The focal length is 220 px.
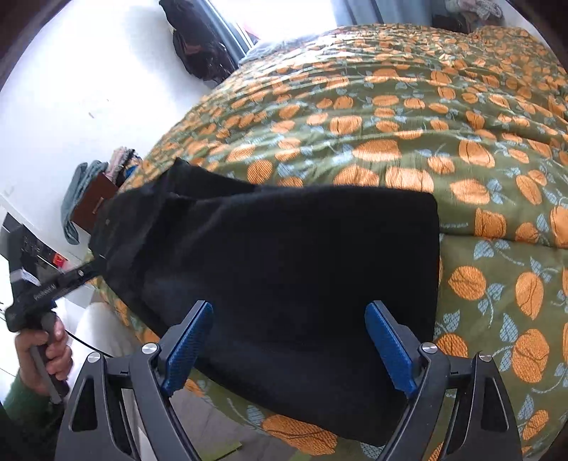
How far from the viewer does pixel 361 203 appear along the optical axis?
5.56 inches

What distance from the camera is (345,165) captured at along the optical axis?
0.209 metres

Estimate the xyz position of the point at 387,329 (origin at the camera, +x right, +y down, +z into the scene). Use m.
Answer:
(0.045, 0.038, 0.085)

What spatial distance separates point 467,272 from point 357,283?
0.281ft

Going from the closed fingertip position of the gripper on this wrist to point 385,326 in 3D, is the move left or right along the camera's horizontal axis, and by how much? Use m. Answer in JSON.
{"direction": "right", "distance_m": 0.044}

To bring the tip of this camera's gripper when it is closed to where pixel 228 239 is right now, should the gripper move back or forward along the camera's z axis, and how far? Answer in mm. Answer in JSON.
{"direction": "forward", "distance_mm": 60}

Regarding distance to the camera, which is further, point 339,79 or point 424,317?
point 339,79

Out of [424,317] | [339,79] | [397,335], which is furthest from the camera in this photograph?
[339,79]

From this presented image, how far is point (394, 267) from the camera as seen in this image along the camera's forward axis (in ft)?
0.411

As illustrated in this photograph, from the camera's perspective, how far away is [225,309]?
0.529ft

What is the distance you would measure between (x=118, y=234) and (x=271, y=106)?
15.08 inches

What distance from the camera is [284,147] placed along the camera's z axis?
0.272m

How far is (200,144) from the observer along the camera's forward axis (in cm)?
41.8

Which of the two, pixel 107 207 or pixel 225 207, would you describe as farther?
pixel 107 207

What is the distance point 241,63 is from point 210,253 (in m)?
1.471

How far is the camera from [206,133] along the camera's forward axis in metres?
0.445

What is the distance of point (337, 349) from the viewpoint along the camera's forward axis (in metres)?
0.123

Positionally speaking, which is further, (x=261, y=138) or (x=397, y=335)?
(x=261, y=138)

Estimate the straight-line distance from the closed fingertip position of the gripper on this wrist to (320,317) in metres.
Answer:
0.024

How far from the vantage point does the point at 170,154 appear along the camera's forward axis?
504 mm

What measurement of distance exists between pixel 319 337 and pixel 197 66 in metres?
2.809

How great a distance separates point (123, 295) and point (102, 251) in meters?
0.178

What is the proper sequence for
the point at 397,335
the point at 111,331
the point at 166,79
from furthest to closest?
the point at 166,79 → the point at 111,331 → the point at 397,335

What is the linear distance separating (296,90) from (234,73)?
2.986 feet

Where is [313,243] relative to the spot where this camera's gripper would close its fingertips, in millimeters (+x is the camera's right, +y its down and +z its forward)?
(17, -37, 22)

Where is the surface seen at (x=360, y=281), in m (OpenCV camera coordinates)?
(0.047, 0.024, 0.132)

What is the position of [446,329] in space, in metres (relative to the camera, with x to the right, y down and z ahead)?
(0.102, 0.055, 0.105)
